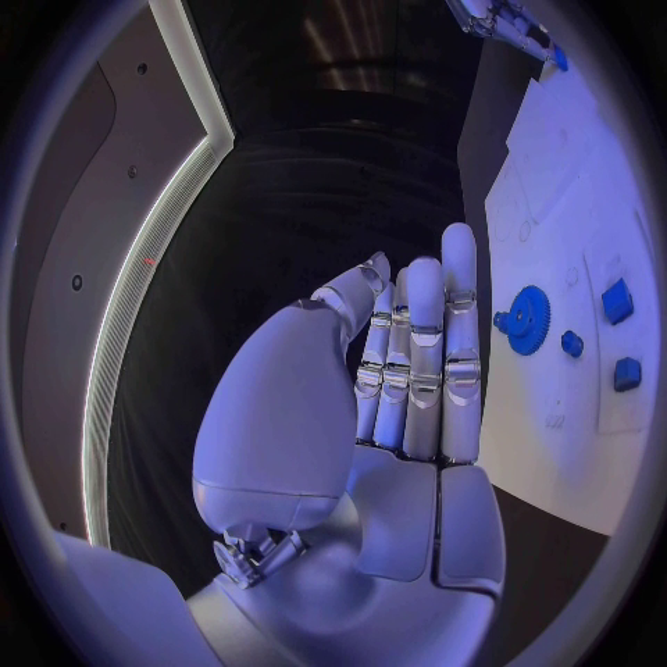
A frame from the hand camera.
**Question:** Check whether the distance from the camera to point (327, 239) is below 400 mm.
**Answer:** No

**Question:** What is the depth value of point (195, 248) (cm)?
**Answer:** Approximately 82.8 cm

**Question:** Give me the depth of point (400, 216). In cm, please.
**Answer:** Approximately 64.7 cm

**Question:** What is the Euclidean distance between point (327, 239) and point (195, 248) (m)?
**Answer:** Approximately 0.765 m

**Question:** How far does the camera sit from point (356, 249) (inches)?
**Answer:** Approximately 25.1 in

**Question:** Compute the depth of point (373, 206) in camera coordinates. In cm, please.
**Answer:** Approximately 67.6 cm

